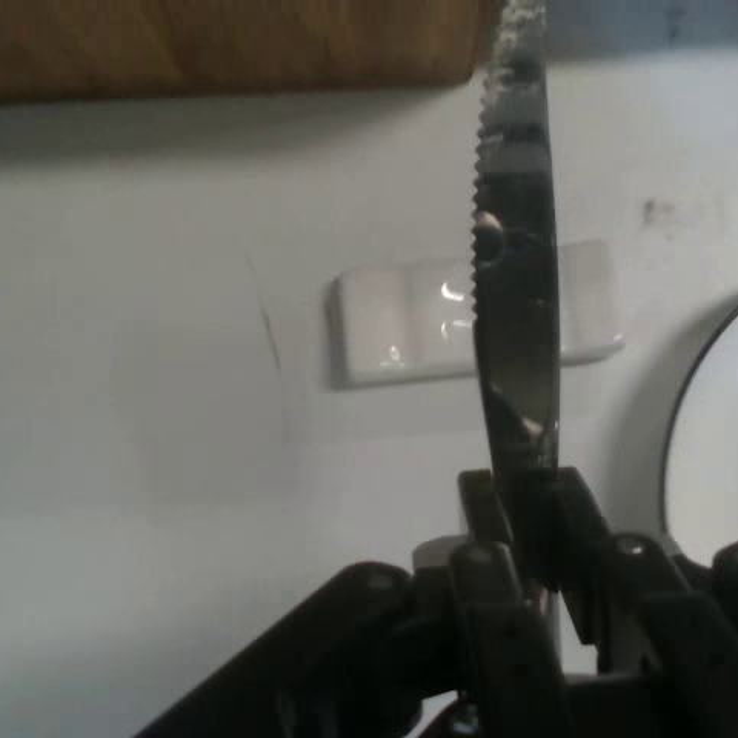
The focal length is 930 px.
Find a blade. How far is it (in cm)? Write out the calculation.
Location: (517, 323)
Edges: (475, 237), (555, 235)
Apparent size = √((555 - 475)² + (237 - 235)²) = 80 px
Actual size ≈ 1.5 cm
Distance = focal length × actual size / apparent size = 930 × 1.5 / 80 = 17.4 cm
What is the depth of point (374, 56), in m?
0.35
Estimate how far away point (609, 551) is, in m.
0.14
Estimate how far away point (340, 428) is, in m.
0.36
